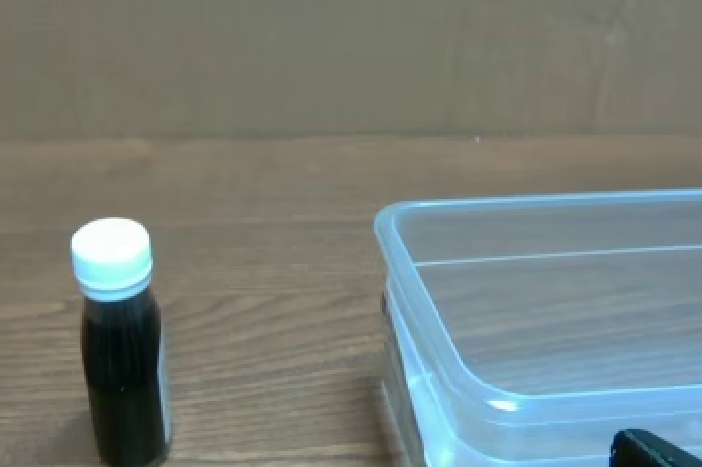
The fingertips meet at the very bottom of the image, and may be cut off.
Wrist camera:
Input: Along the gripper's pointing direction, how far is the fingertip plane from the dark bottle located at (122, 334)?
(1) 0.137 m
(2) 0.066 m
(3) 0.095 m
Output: 1
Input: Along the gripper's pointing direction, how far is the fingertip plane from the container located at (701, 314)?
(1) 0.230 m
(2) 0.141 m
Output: 1
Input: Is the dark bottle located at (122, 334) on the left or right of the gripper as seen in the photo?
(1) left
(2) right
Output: 1
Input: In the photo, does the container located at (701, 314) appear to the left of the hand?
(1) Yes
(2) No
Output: 2
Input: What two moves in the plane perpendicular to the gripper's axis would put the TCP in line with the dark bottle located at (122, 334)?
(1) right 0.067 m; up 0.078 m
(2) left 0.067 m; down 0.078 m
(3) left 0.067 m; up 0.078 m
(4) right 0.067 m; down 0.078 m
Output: 2
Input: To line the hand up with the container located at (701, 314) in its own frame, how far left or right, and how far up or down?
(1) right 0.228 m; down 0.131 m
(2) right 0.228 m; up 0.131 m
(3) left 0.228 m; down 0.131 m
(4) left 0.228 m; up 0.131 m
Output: 1
